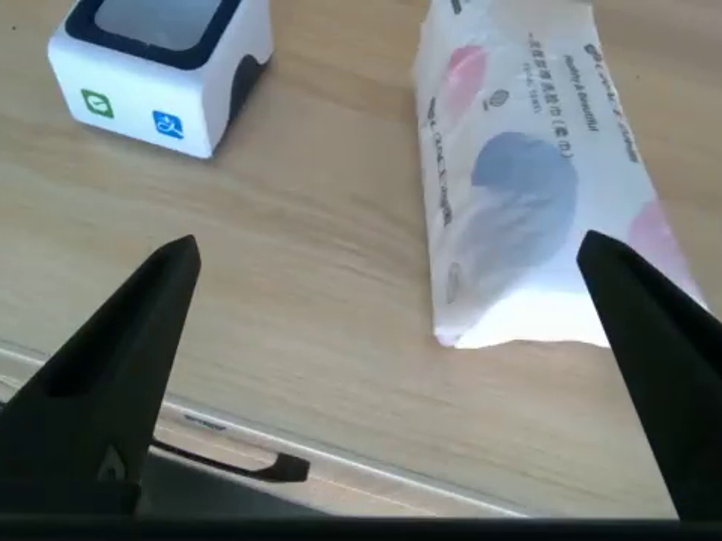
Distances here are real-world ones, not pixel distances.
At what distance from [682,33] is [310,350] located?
0.476 metres

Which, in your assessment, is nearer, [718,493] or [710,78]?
[718,493]

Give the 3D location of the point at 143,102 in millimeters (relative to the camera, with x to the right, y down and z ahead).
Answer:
(-124, -96, 278)

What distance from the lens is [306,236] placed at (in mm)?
294

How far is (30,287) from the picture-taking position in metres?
0.254

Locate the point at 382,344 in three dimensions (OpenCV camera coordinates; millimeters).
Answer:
(12, 40, 267)

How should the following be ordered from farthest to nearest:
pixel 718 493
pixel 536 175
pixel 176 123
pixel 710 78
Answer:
pixel 710 78 > pixel 176 123 > pixel 536 175 > pixel 718 493

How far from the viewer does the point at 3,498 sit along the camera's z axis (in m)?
0.058

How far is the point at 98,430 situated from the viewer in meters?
0.072

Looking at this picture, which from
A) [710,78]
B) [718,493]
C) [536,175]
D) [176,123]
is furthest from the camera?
[710,78]

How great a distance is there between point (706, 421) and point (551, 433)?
0.638 ft

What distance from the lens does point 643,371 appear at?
0.097 m

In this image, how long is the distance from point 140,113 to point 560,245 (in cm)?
24.1

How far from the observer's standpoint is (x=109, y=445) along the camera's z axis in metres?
0.075

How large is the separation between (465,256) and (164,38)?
206 millimetres

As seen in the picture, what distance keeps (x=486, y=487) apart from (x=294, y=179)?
0.208 m

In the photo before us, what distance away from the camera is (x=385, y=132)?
34.4 centimetres

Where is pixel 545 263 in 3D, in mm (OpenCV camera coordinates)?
(75, -3, 202)

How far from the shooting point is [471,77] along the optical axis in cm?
26.3

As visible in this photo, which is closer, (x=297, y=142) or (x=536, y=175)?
(x=536, y=175)

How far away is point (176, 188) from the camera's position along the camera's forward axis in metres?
0.297

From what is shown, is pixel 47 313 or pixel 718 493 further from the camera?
pixel 47 313

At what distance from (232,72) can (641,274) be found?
0.267m
